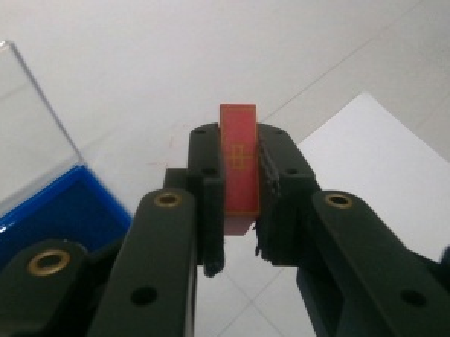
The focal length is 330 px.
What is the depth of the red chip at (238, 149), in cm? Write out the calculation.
Physical span ≈ 4.3 cm
Opposite edges: (237, 103), (242, 233)
Span in pixels = √((242 - 237)² + (233 - 103)²) = 130 px
Depth = focal length · physical span / span in pixels = 330 · 4.3 / 130 = 10.9 cm
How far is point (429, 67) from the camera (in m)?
0.328
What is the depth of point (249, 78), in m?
0.293
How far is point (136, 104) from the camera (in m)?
0.267
